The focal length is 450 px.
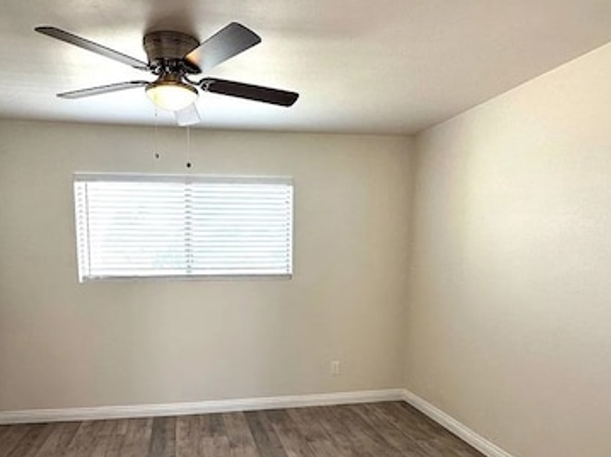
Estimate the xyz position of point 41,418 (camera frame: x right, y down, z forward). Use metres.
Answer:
(-2.17, 1.56, 3.23)

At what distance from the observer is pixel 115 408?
11.2 ft

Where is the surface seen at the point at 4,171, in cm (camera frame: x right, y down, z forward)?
(-231, -43, 325)

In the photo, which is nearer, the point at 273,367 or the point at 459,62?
the point at 459,62

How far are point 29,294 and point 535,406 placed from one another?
365 cm

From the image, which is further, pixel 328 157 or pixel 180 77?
pixel 328 157

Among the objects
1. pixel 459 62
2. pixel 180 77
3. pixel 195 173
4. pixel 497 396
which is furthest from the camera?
pixel 195 173

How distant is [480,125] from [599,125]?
3.04 ft

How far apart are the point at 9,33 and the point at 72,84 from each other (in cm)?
64

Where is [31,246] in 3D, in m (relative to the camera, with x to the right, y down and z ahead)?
(-2.16, 0.14, 3.28)

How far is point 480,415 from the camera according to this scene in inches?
125

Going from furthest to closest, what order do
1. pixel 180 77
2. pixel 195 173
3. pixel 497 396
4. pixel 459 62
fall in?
1. pixel 195 173
2. pixel 497 396
3. pixel 459 62
4. pixel 180 77

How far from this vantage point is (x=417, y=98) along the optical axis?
3.15m

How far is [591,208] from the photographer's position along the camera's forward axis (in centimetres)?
252

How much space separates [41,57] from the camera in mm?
2194

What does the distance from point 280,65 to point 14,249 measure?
2.47 metres

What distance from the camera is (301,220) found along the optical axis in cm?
393

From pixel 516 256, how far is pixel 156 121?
270 centimetres

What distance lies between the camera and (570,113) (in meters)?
2.68

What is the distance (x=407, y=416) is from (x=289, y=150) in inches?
97.5

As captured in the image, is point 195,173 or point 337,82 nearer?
point 337,82

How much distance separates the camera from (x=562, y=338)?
2.61 metres

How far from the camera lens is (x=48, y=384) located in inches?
129
